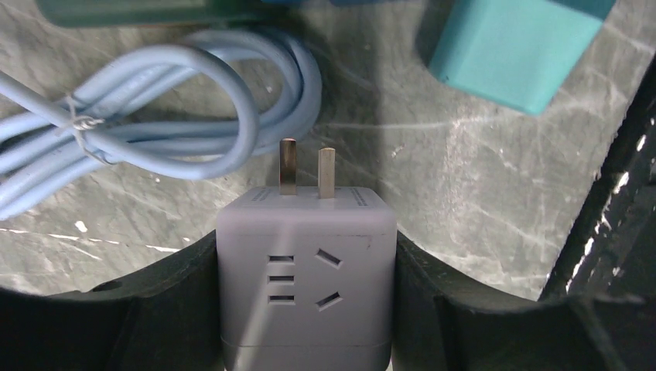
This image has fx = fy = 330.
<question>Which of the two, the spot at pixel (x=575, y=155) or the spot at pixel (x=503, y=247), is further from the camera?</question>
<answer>My answer is the spot at pixel (x=503, y=247).</answer>
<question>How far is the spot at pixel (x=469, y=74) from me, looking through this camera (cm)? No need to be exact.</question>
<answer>That's 11cm.</answer>
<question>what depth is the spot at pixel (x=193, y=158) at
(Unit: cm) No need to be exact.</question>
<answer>I'd say 15cm.</answer>
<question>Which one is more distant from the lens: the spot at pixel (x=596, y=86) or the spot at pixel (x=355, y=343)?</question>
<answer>Probably the spot at pixel (x=596, y=86).</answer>
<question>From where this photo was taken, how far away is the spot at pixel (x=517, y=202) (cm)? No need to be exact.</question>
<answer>Around 16cm.</answer>
